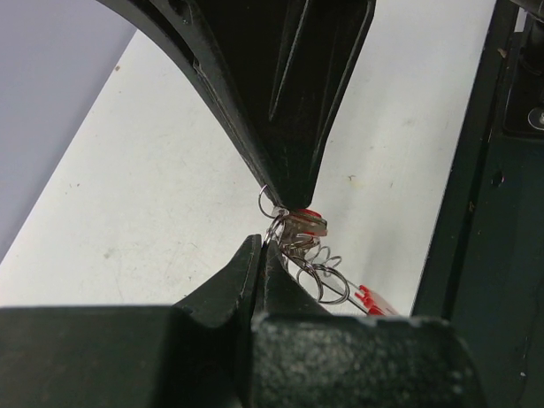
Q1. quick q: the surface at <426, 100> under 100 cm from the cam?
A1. Yes.

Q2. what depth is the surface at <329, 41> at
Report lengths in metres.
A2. I'd estimate 0.124 m.

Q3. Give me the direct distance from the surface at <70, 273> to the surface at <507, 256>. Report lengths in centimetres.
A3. My estimate is 60.9 cm.

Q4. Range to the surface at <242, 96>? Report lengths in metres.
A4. Looks like 0.117 m.

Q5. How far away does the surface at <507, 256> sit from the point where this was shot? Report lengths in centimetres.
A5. Looks like 33.1 cm.

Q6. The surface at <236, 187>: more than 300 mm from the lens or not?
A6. Yes.

